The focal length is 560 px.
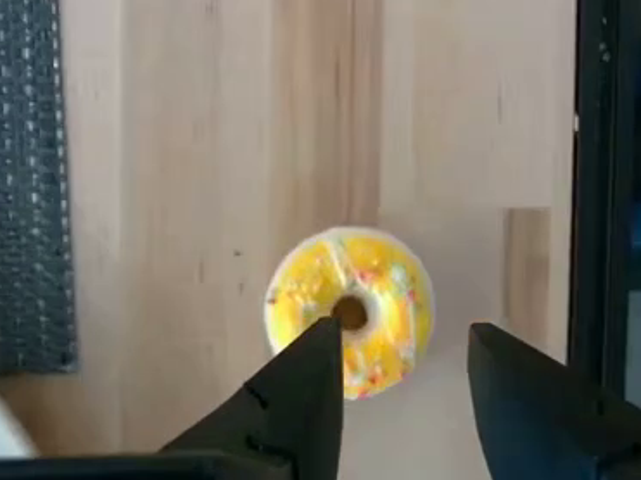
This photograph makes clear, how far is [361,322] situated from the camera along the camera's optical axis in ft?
0.490

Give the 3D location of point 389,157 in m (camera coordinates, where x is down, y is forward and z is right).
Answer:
(-0.026, 0.177, 0.022)

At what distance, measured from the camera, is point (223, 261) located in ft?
0.576

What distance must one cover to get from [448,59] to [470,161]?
33 millimetres

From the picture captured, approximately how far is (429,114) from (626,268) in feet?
0.277

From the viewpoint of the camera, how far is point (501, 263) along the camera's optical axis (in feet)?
0.587

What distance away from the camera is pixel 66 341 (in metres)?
0.174

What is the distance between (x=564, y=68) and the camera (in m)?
0.178

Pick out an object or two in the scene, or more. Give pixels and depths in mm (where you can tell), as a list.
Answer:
- black frame rail (598, 190): 180 mm
- small yellow donut (349, 311)

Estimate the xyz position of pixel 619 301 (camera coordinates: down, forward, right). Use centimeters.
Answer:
(2.1, 18.1, 10.1)

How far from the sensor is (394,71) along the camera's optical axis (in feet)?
0.579

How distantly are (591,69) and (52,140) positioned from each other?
0.171 meters

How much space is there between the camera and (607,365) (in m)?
0.181

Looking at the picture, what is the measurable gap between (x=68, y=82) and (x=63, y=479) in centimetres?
16.1

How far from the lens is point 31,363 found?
17.4 centimetres
